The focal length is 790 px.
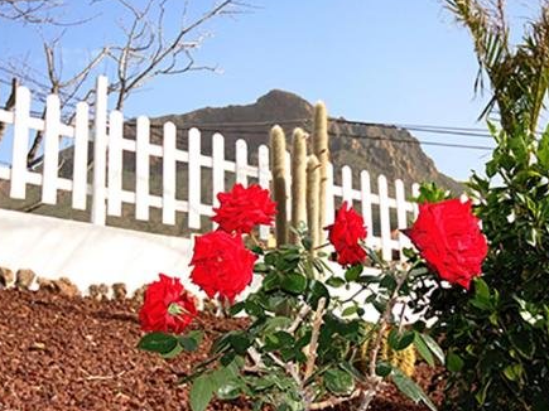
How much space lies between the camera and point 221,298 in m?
2.35

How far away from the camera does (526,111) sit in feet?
23.8

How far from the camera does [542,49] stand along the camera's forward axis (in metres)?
7.36

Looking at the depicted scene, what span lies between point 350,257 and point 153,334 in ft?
2.02

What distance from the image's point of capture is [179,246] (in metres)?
6.88

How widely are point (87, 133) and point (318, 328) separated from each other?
200 inches

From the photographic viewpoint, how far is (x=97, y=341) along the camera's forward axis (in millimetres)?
4279

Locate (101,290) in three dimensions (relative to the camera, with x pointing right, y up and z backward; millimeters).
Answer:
(-1365, -674, -6223)

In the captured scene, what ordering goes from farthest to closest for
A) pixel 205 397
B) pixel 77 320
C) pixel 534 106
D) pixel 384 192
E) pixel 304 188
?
pixel 384 192, pixel 534 106, pixel 304 188, pixel 77 320, pixel 205 397

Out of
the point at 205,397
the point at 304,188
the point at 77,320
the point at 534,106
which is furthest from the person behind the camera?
the point at 534,106

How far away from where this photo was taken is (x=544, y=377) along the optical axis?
9.07 ft

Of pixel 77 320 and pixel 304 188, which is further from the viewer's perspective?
pixel 304 188

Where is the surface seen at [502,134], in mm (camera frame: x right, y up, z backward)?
(909, 284, -3112)

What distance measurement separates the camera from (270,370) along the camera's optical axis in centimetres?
205

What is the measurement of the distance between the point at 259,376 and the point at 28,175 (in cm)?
478

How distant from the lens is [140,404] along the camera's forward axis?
3342 millimetres

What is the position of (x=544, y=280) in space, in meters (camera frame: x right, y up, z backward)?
(0.98, -0.27, -2.81)

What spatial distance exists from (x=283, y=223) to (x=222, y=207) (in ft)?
11.2

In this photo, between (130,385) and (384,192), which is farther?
(384,192)

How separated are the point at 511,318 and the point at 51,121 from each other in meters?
4.81

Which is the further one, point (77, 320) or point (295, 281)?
point (77, 320)

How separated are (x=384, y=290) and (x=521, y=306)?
0.69 m

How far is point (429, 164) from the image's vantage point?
36.4 m
